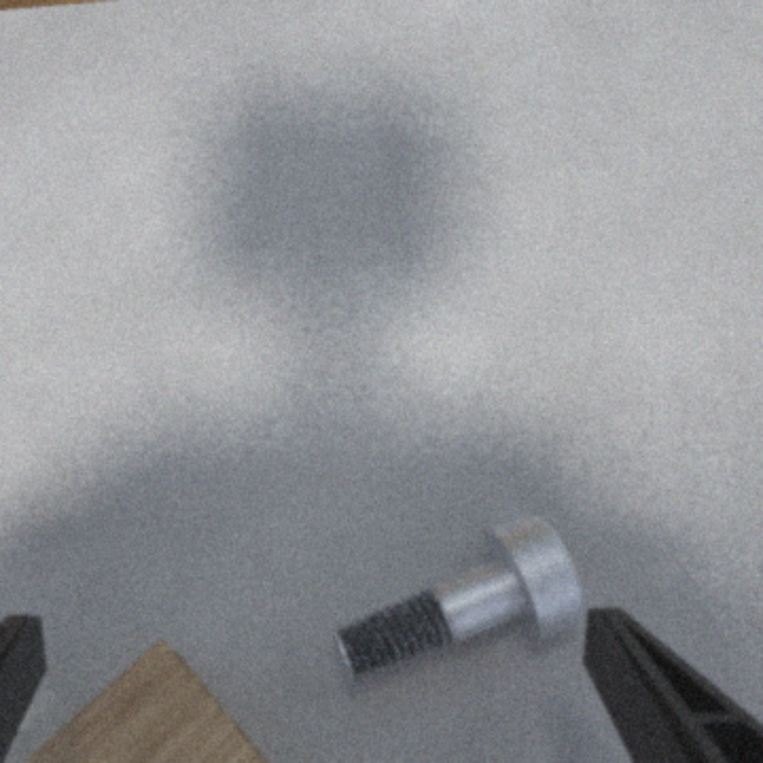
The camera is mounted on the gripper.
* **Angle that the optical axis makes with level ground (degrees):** 65 deg
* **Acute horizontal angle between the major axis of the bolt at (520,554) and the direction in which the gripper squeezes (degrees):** 21 deg
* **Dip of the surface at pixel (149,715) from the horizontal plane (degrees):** 0 deg
